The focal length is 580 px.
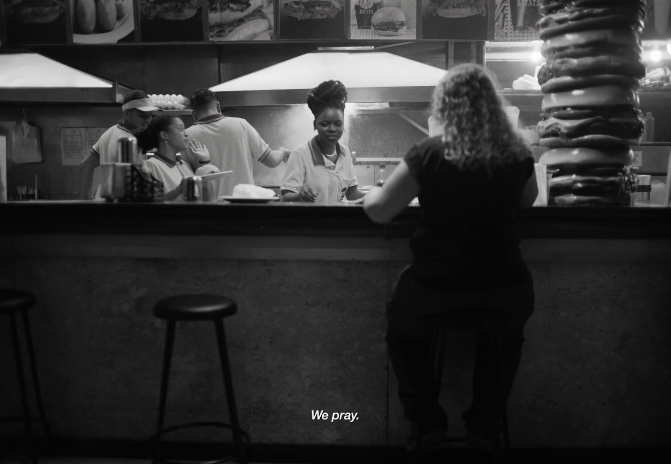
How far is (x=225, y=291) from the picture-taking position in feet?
8.25

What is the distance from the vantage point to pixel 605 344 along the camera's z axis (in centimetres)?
247

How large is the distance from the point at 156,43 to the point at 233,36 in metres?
0.69

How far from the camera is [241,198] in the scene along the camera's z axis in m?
2.66

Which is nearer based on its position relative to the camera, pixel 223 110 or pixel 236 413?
pixel 236 413

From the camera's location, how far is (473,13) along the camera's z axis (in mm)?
4953

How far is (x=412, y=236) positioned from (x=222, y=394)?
1139 millimetres

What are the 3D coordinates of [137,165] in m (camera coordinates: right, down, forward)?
(-0.92, -0.31, 2.67)

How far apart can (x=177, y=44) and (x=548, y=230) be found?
4061 mm

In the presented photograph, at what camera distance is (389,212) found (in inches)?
81.0

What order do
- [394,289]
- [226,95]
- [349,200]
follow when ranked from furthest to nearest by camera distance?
[226,95]
[349,200]
[394,289]

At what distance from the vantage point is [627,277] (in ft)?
8.08

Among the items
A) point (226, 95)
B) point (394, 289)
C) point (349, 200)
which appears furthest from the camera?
point (226, 95)

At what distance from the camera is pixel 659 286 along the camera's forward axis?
97.4 inches

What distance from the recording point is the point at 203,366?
2.54 meters

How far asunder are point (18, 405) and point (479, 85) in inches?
94.4

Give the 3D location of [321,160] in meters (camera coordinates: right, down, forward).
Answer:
(-0.09, -0.44, 3.54)

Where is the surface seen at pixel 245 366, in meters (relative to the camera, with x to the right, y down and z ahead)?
(-0.39, 0.59, 2.53)

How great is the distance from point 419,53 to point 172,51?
7.53ft

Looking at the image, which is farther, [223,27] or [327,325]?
[223,27]

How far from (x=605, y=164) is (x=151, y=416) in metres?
2.25

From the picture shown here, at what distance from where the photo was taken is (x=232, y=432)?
7.50 ft

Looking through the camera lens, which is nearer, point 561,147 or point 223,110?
point 561,147
